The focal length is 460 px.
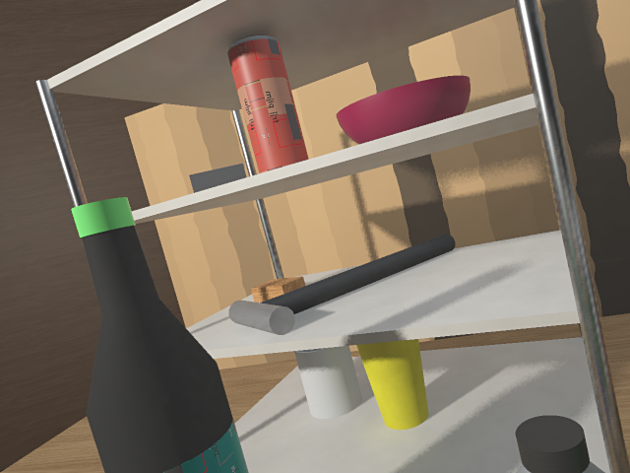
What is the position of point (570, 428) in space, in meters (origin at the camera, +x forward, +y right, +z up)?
(0.203, 0.119, -0.089)

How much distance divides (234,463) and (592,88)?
2.686 feet

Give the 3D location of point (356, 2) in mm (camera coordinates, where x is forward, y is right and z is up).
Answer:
(432, 40, 222)

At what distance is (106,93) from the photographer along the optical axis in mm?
532

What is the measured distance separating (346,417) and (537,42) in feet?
1.480

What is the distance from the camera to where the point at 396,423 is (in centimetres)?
49.0

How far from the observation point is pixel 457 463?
0.408m

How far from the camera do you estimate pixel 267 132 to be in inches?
17.72

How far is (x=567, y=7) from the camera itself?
0.756m

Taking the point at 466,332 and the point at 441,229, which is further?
the point at 441,229

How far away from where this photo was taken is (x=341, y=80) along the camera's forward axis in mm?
915

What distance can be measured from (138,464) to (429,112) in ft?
1.176

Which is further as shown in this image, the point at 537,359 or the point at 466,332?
the point at 537,359

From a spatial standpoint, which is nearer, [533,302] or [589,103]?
[533,302]

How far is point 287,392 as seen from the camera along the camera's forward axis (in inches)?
26.64

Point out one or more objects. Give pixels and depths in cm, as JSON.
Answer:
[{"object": "can", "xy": [267, 102], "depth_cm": 44.7}, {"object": "bowl", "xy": [405, 107], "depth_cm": 42.1}, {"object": "cup", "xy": [397, 381], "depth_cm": 47.8}, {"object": "bottle", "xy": [149, 365], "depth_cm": 26.1}]

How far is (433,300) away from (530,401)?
178 mm

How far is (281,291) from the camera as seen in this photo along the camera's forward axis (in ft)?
1.942
